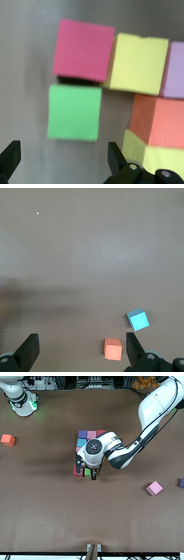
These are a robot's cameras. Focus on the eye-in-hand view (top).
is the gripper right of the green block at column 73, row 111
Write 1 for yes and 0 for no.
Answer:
0
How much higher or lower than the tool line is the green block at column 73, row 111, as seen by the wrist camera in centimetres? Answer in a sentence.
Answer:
That's 4.1 cm up, gripper frame.
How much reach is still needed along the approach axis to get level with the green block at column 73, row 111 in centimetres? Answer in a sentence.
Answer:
That'd be 0.8 cm.
